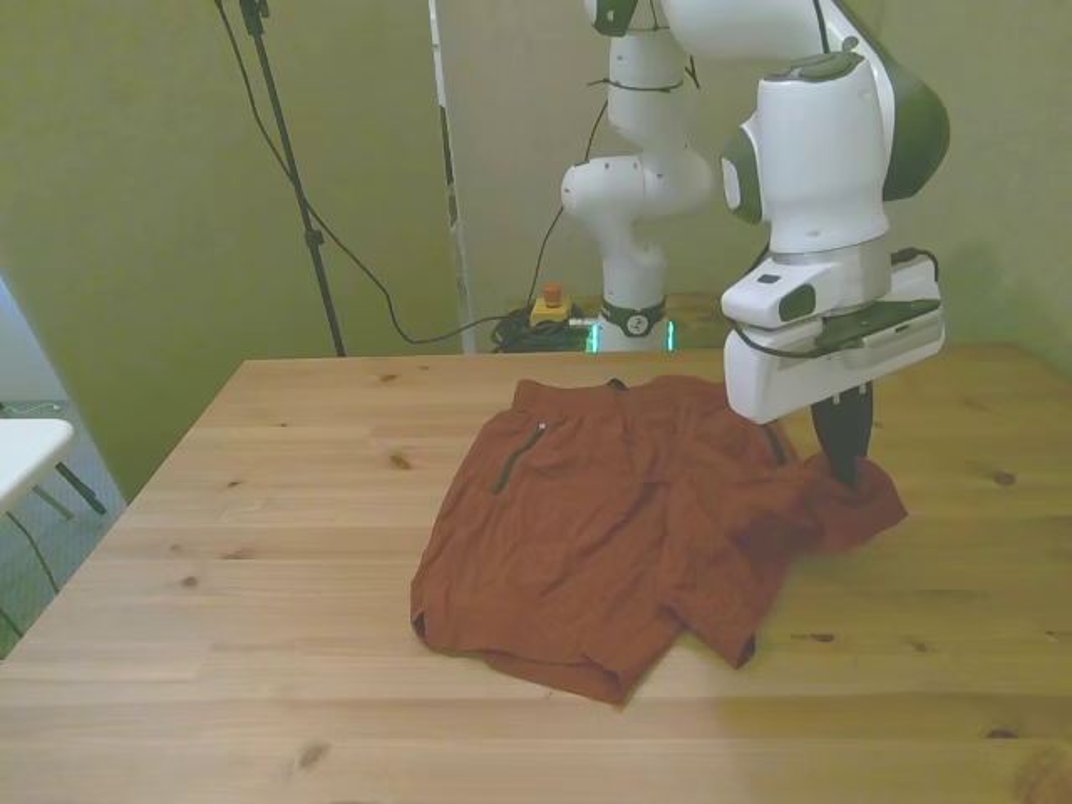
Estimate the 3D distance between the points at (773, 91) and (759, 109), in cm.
1.9
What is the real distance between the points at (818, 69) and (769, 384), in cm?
22.5
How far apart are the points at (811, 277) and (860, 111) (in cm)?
11.4
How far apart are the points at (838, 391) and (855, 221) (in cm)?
14.3
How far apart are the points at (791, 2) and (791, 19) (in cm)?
1.4
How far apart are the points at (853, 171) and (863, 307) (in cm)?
10.6
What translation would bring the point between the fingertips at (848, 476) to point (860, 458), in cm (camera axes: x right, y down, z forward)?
0.2, -1.8, -1.7
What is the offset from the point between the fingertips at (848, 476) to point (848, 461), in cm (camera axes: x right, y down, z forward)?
-0.9, -1.5, -2.0
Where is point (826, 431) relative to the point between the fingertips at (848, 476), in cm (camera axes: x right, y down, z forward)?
-3.0, -4.2, -2.3
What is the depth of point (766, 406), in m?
0.521
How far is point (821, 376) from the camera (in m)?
0.531
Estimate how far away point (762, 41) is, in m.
0.648
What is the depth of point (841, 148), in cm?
45.6
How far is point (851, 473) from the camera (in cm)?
57.8
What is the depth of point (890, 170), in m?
0.538
